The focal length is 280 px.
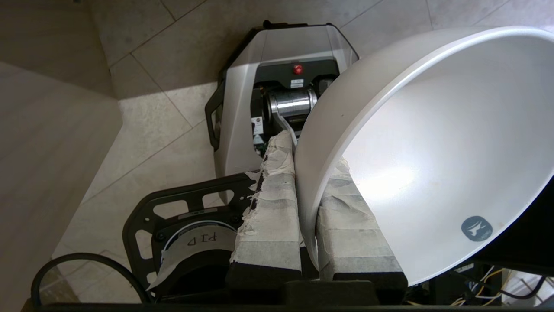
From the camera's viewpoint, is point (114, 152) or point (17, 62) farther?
point (114, 152)

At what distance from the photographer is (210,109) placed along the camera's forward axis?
873 mm

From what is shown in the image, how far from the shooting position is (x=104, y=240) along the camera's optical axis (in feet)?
3.835

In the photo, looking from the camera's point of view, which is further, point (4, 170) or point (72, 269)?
point (72, 269)

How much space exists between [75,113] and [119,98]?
40.9 cm

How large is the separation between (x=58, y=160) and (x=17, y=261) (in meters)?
0.201

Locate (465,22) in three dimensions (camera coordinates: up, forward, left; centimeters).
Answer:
(60.5, 122.9, -82.4)

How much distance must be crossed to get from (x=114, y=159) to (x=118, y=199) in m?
0.171

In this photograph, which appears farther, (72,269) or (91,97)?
(72,269)

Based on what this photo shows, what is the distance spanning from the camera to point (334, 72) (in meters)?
0.912

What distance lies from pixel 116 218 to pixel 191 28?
0.801 meters

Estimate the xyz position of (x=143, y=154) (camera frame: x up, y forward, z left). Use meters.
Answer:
(0.021, 1.084, 0.520)

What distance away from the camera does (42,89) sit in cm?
49.0

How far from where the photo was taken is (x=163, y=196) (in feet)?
0.986

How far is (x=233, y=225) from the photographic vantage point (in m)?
0.302

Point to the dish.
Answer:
(433, 152)

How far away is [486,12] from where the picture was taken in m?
1.251

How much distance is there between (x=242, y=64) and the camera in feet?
2.690
